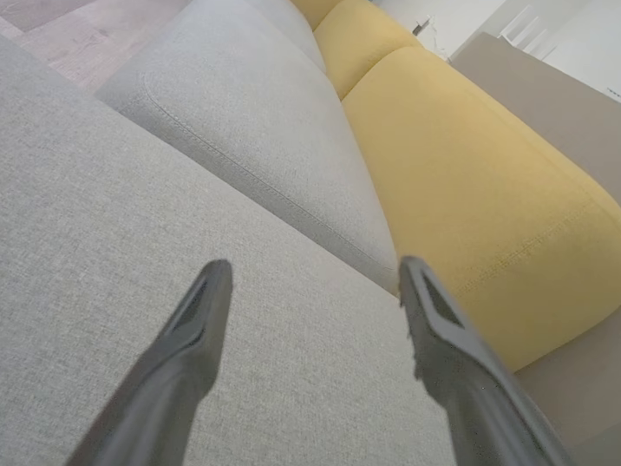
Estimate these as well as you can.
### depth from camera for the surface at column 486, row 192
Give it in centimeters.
It's about 79.4 cm away.

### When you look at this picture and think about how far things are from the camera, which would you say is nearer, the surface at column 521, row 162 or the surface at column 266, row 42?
Closer: the surface at column 521, row 162

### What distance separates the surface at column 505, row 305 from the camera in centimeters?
73.6 cm from the camera.

